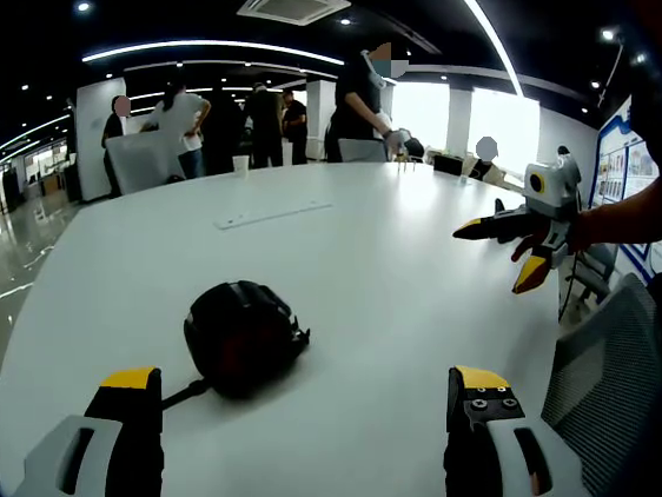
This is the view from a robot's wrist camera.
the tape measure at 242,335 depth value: 15.5 centimeters.
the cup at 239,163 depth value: 90.4 centimeters.
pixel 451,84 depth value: 437.4 centimeters.
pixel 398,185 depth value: 100.8 centimeters.
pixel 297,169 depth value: 117.9 centimeters.
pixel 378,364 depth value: 22.5 centimeters.
